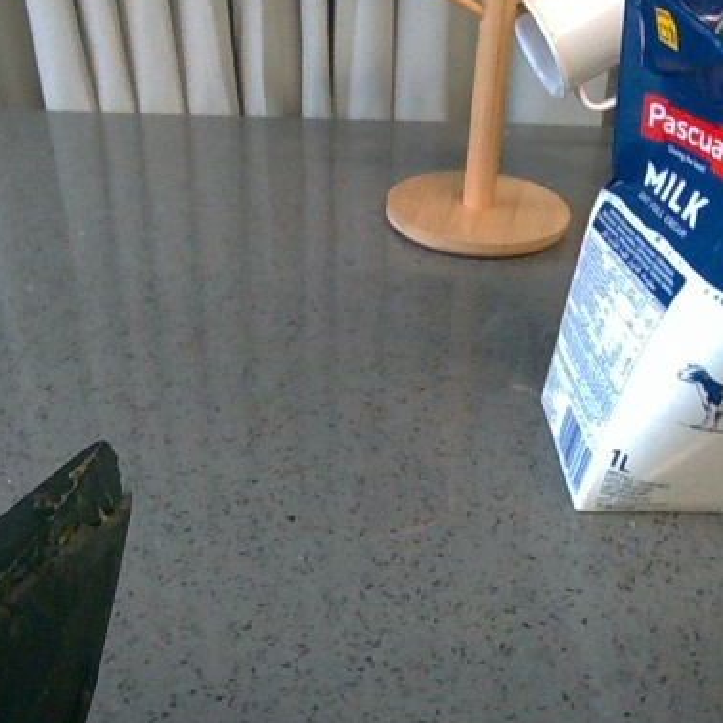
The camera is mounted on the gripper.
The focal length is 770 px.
> Does the distance from the fingertips to the cup, in a straight line, come to more than 80 cm?
no
> Which horizontal side of the robot's hand does the wooden mug tree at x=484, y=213 occupy in the photo?
right
> Would the gripper fingertips undershoot the wooden mug tree given a forward move of 100 cm?
no
> Which direction in the image, down or up, should the wooden mug tree be moved toward the cup?
up
